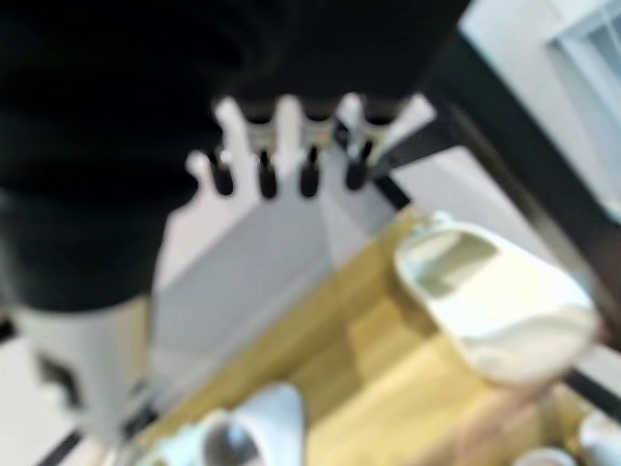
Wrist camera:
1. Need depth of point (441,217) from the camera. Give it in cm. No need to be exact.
27 cm
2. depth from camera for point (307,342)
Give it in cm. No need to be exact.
41 cm
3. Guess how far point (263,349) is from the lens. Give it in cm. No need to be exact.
42 cm
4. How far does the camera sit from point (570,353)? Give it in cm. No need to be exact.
16 cm
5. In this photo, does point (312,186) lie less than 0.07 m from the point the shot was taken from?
no
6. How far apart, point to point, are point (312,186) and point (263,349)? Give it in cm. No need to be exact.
33 cm
